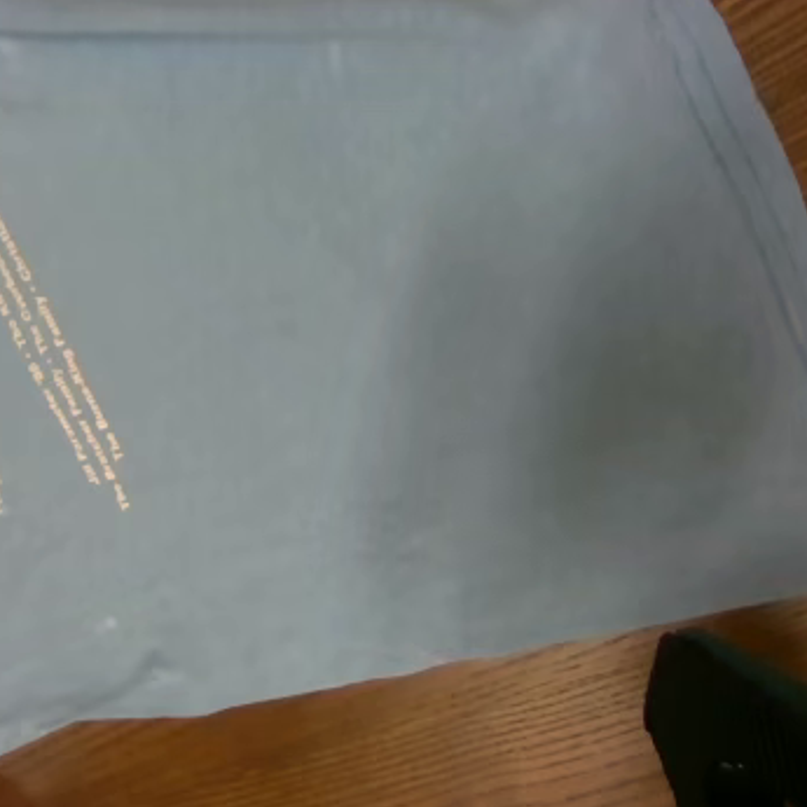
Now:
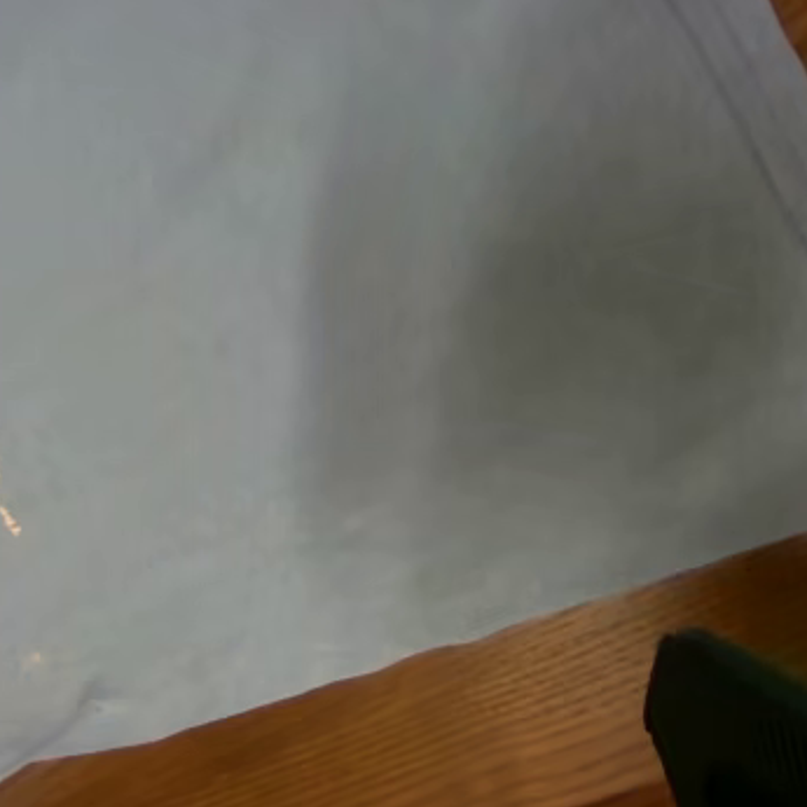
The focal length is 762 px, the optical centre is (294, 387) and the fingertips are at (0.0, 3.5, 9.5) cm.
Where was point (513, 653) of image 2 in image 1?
[526, 686]
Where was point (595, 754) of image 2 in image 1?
[583, 787]
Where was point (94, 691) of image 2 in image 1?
[155, 660]
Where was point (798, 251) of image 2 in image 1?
[804, 376]
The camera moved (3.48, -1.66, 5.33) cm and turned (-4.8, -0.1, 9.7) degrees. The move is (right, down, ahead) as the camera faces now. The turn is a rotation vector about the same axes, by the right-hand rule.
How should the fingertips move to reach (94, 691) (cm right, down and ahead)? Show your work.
Match in image 1: (155, 660)
Lens distortion: small
Without the rotation = (155, 660) rotated by (4.8, 0.1, -9.7) degrees = (201, 609)
Disparity in x = 201 − 94 = 107 px
Pixels from centre = 201 − 294 = -93 px
Depth = (focal length × move right − pixels from centre × move ahead) ÷ disparity = (762 × 3.48 − (-93) × 5.33) ÷ 107 = (2651.76 − (-495.69)) ÷ 107 = 3147.45 ÷ 107 = 29.4 cm
Right of the camera = (x − centre x) × depth ÷ focal length = (94 − 294) × 29.4 ÷ 762 = -7.7 cm
Down from the camera = (y − centre y) × depth ÷ focal length = (691 − 387) × 29.4 ÷ 762 = 11.7 cm
From the fingertips = (right, down, depth) − fingertips = (-7.7, 11.7, 29.4) − (0.0, 3.5, 9.5) = (-7.7, 8.2, 19.9) cm
Would the fingertips close on that exact spot? no
